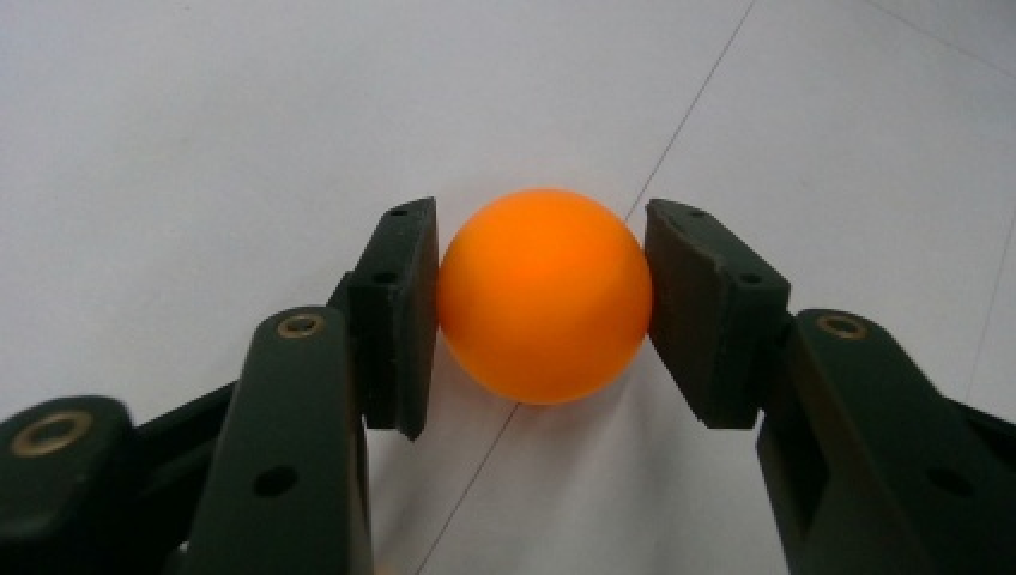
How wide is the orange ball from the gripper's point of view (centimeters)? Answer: 3.8 cm.
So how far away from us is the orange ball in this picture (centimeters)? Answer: 8.3 cm.
